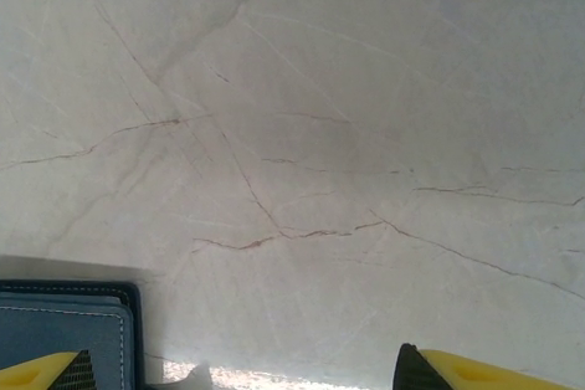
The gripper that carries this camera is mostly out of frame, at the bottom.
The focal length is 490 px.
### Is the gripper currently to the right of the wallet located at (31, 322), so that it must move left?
yes

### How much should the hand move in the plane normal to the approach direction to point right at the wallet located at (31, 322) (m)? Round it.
left 0.08 meters, down 0.05 meters

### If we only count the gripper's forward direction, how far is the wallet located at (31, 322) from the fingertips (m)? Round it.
0.07 meters

